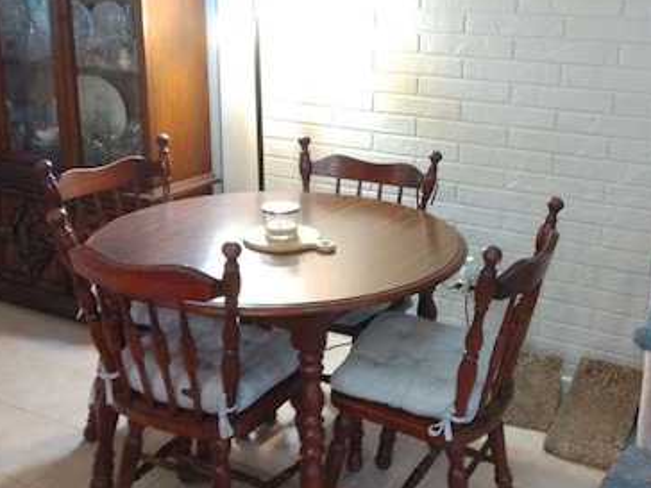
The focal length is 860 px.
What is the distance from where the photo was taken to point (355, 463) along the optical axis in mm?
2528

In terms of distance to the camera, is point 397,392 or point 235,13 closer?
point 397,392

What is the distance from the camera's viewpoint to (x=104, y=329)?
2.08m

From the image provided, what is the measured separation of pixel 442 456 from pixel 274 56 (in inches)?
61.6

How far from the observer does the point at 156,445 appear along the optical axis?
268 cm

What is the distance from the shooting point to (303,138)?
2948 millimetres

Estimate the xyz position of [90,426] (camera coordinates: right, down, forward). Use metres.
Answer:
(-0.70, 0.54, 2.67)

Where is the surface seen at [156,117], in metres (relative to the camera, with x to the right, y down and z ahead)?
(-0.61, -0.46, 3.15)

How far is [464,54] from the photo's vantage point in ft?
9.27

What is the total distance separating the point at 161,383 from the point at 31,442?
850 millimetres

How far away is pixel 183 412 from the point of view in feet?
6.69

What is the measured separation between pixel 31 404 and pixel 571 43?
2085 millimetres

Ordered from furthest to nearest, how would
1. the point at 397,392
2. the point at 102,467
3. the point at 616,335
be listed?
the point at 616,335, the point at 102,467, the point at 397,392

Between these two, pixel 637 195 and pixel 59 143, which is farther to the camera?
pixel 59 143

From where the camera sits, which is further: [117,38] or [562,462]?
[117,38]

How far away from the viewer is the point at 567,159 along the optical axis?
2.74 m

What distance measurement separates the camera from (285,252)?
2188 mm

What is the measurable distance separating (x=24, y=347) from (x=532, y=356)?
1.86 metres

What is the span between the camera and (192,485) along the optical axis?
2463mm

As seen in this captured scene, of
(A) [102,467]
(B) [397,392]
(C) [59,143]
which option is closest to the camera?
(B) [397,392]

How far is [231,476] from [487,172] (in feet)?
4.47

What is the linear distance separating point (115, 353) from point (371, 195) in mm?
1319

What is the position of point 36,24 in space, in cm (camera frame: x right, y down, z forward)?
(-112, -86, 341)
